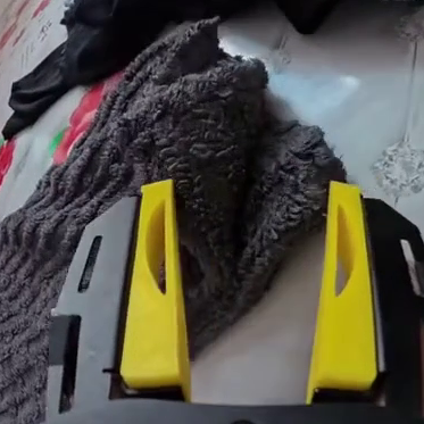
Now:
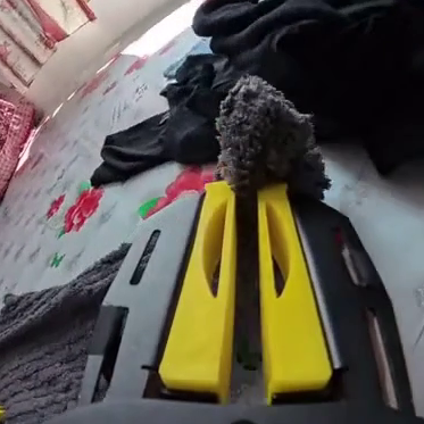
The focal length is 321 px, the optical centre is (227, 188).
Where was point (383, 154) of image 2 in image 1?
[300, 6]
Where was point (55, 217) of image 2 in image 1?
out of view
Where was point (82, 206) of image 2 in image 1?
[0, 163]
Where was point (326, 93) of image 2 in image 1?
out of view
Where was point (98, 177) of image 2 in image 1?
[9, 129]
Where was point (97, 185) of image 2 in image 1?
[10, 137]
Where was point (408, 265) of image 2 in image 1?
[353, 136]
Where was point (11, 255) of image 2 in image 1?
out of view
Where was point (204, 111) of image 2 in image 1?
[94, 21]
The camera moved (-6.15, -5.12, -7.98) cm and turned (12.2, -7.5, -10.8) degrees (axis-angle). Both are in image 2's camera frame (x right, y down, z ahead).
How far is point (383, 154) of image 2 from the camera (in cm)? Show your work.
In image 1: (300, 6)
Lens distortion: too large to triangulate
Depth by eye: about 36.5 cm
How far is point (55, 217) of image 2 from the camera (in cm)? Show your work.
In image 1: out of view, so can't triangulate
Depth by eye: about 89.4 cm
